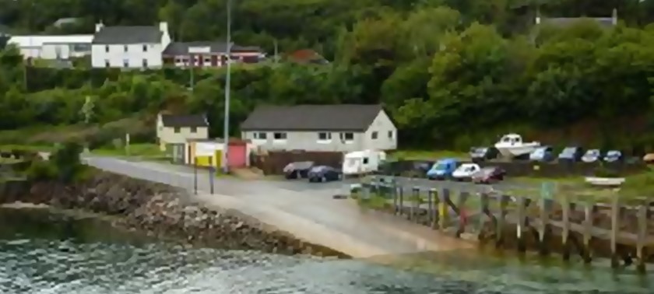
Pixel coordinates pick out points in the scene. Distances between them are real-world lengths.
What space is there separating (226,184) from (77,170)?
10.3 m

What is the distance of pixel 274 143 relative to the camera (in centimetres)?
6894

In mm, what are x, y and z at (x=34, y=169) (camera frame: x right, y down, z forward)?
(-16615, 1305, 63938)

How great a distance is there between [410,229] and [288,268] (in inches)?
279

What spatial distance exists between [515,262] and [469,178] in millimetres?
15442

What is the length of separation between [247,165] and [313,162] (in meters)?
4.72

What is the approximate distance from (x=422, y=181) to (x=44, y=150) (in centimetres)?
3449

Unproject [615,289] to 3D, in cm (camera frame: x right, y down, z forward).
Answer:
(844, 418, 3291)

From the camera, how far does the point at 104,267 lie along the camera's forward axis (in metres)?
41.0

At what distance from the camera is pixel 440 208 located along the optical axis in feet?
142

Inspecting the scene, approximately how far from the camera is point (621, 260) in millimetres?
36094

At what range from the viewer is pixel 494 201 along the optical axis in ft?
139

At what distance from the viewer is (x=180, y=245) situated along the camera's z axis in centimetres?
4528

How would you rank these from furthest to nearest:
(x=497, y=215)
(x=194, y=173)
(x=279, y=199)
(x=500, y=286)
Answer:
(x=194, y=173), (x=279, y=199), (x=497, y=215), (x=500, y=286)

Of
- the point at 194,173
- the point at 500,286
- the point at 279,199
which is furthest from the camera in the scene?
the point at 194,173

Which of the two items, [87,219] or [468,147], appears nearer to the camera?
[87,219]

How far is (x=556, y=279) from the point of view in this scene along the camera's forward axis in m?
34.6

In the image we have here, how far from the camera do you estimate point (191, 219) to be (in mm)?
48375

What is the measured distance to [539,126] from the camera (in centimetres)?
6775

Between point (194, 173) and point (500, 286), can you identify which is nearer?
point (500, 286)

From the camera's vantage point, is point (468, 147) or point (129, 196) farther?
point (468, 147)

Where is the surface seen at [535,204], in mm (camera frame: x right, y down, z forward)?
(7422, 2039, 40094)

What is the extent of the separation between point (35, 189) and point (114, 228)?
1317 cm
